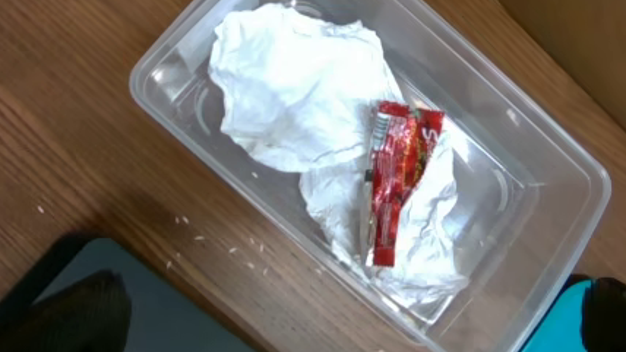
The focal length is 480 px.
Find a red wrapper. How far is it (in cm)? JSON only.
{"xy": [407, 127], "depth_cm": 39.9}
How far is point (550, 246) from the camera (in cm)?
37.4
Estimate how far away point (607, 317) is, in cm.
8.7
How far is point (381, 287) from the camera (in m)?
0.39
